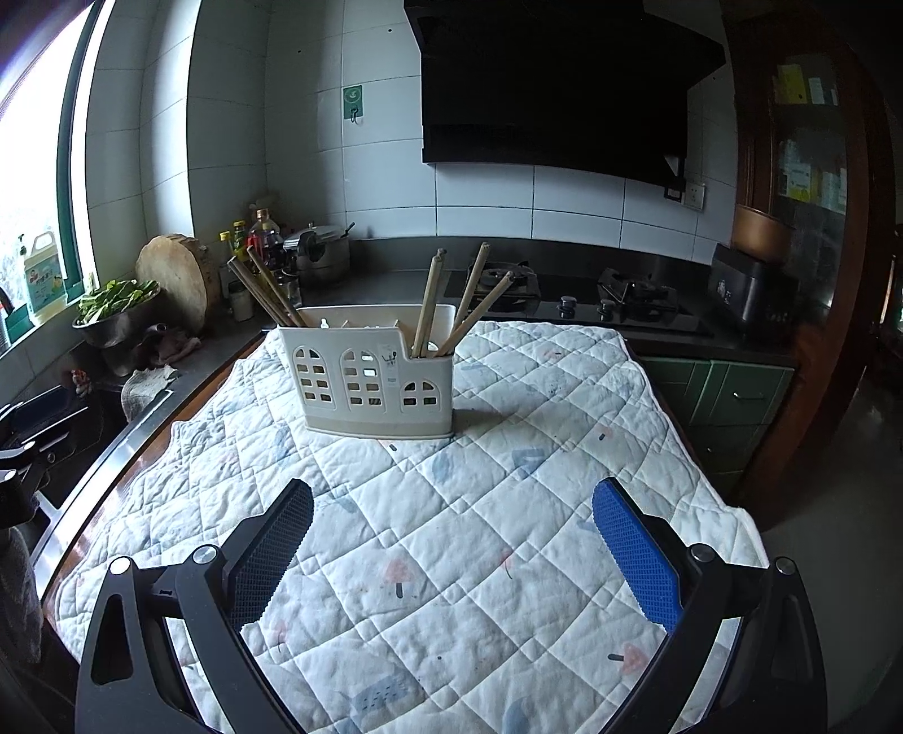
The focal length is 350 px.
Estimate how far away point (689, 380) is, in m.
0.736
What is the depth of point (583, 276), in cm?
113.0
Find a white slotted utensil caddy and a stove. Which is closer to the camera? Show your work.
White slotted utensil caddy: pixel (359, 383), depth ≈ 37.1 cm
Stove: pixel (619, 301), depth ≈ 88.6 cm
Comparison: 37.1 < 88.6
Closer to the camera: white slotted utensil caddy
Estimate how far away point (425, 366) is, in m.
0.360
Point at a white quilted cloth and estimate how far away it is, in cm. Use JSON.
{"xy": [452, 589], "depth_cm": 25.0}
